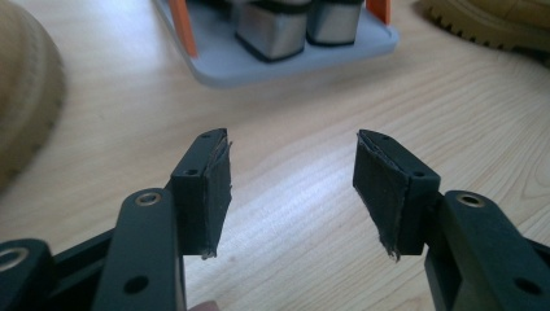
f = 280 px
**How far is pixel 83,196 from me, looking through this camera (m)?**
0.164 m

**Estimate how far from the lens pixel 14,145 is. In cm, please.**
15.5 cm

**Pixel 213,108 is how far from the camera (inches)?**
8.8 in

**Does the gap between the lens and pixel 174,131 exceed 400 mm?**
no

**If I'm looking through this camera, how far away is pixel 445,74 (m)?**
0.312 m

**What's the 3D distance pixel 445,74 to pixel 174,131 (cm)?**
29.5 cm

